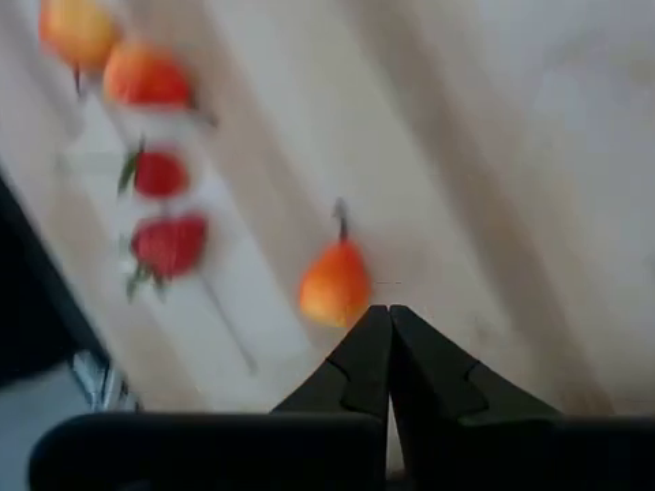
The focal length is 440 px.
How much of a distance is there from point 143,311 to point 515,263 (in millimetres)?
203

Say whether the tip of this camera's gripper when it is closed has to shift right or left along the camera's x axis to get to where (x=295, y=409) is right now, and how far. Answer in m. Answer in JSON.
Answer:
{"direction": "left", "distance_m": 0.020}

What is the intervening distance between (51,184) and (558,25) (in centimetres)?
27.0

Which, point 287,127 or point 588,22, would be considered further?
point 287,127

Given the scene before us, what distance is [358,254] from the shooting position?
191mm

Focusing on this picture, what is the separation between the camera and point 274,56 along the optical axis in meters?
0.19

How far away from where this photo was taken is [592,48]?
14.1 centimetres

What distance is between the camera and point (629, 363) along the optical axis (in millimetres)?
160

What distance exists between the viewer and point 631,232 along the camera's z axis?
14.9 centimetres

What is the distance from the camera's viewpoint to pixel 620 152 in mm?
145

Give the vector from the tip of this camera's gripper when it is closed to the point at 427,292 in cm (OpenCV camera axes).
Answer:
(2.7, 0.1, 7.8)

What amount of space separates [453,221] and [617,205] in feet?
0.19

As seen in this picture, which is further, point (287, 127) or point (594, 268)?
point (287, 127)

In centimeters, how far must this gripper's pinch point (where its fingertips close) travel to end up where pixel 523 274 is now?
8.5

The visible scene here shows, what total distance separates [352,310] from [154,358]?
0.493ft

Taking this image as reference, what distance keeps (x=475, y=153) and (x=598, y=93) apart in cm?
4.4

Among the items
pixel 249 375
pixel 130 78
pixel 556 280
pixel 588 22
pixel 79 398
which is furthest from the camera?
pixel 79 398

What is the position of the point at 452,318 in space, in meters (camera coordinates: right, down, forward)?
(0.053, 0.031, 0.185)

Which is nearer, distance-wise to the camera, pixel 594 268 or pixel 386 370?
pixel 386 370

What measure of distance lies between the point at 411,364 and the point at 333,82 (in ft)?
0.44

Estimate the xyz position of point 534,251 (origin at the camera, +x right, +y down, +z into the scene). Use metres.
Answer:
(0.078, 0.002, 0.164)

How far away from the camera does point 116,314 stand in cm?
27.2

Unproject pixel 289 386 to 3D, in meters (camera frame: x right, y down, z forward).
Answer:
(-0.019, 0.073, 0.231)

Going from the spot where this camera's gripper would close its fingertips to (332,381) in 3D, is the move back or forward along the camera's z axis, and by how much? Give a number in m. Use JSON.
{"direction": "back", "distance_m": 0.042}

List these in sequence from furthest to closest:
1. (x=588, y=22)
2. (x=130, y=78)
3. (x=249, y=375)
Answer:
(x=249, y=375) → (x=130, y=78) → (x=588, y=22)

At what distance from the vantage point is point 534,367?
17.5 cm

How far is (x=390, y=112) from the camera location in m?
0.17
